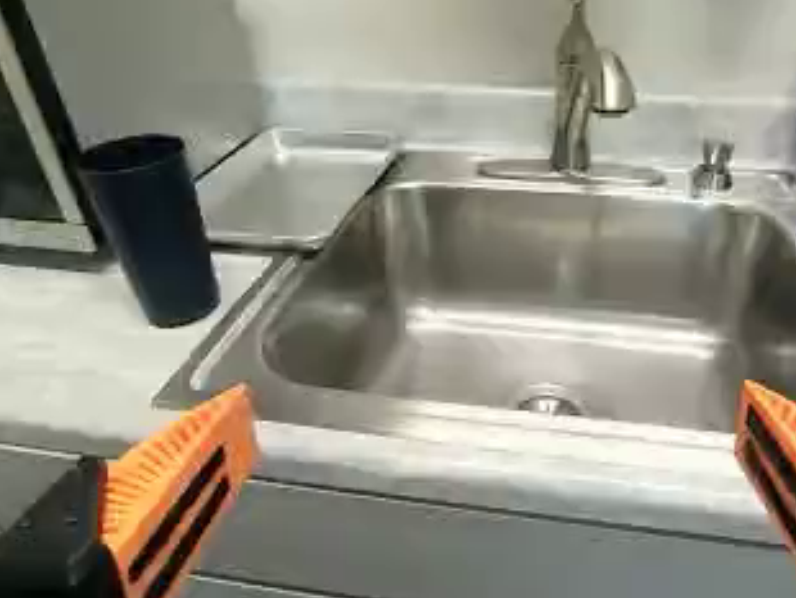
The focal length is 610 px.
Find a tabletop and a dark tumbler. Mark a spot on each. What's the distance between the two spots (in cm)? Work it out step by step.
Tabletop: pixel (34, 355), depth: about 54.0 cm
Dark tumbler: pixel (147, 234), depth: about 50.7 cm
Difference in the image plane: about 16.1 cm
Depth difference = 54.0 - 50.7 = 3.3 cm
Straight-line distance = sqrt(difference in the image plane^2 + depth difference^2) = sqrt(16.1^2 + 3.3^2) = 16.4 cm
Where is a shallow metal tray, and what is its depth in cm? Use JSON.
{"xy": [294, 188], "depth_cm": 78.2}
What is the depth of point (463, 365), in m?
0.793
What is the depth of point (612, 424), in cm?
46.2
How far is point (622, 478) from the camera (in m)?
0.424
